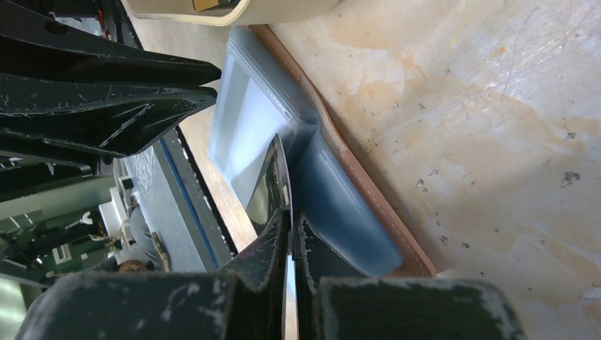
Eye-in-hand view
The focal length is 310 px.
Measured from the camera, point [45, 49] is 15 cm away.
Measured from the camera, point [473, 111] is 9 cm away.
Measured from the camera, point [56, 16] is 43 cm away.
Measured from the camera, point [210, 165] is 29 cm away.
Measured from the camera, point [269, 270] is 8 cm away.
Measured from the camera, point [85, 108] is 15 cm away.
